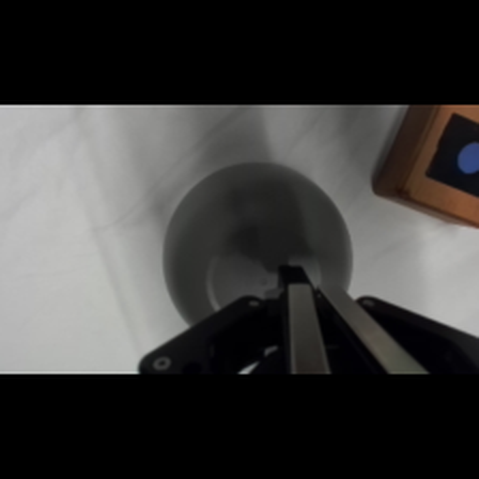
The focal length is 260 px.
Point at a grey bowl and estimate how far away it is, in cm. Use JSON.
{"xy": [227, 240], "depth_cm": 18.5}
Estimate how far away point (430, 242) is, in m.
0.257
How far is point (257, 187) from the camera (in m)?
0.214
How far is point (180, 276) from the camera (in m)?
0.207
